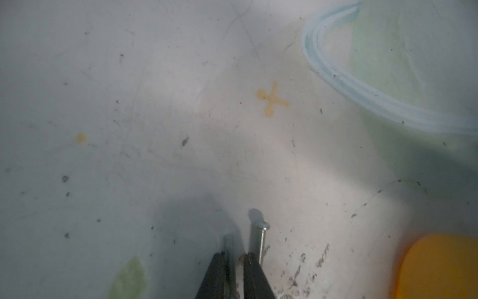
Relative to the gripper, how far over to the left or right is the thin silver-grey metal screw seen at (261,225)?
Right: 0.017 m
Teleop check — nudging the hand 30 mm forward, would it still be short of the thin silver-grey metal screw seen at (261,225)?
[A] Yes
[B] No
[B]
